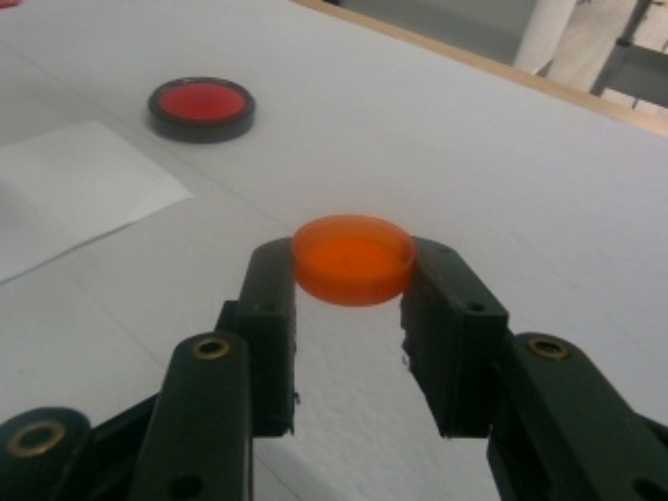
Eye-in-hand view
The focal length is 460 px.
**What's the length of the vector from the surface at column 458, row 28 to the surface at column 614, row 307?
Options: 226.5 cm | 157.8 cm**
157.8 cm

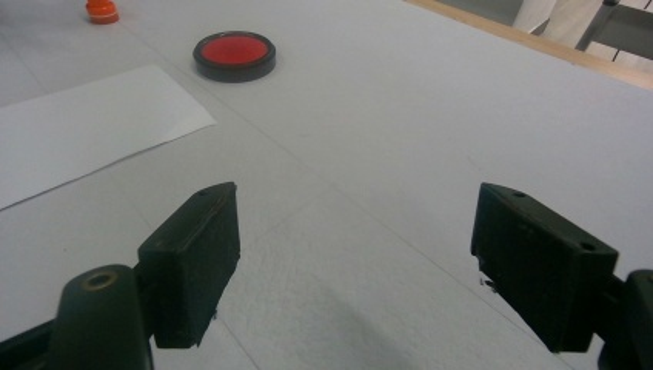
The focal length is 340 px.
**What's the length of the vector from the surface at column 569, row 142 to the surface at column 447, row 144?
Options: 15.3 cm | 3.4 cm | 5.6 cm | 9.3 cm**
9.3 cm

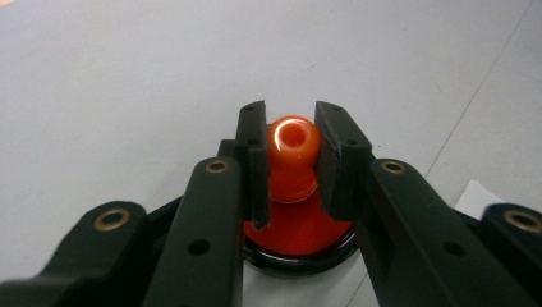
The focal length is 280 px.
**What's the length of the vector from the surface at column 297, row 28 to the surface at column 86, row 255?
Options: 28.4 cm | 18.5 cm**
18.5 cm

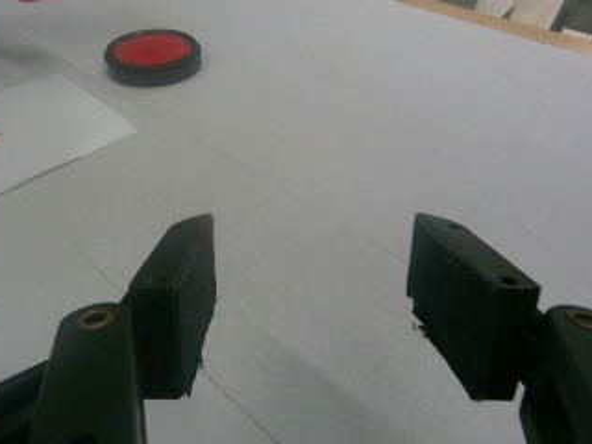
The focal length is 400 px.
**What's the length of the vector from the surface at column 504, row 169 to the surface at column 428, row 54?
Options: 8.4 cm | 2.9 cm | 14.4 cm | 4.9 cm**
14.4 cm

